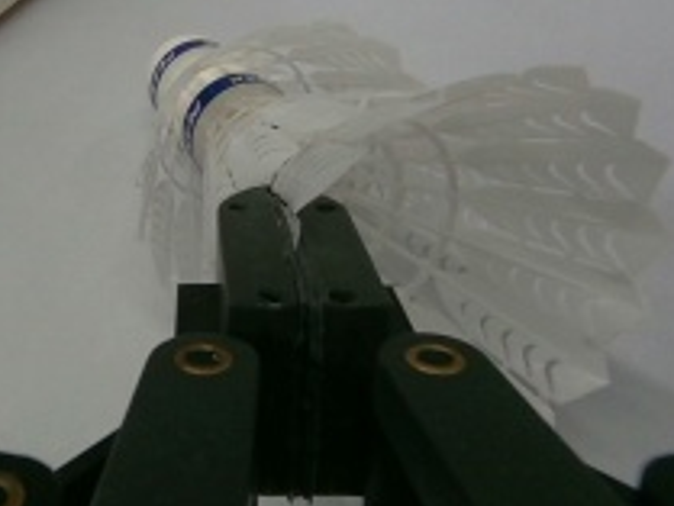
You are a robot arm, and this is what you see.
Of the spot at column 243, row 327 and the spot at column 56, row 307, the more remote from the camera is the spot at column 56, row 307.
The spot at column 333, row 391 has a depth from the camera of eight centimetres.
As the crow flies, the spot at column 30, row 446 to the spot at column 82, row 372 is two centimetres.
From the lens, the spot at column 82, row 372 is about fifteen centimetres away.
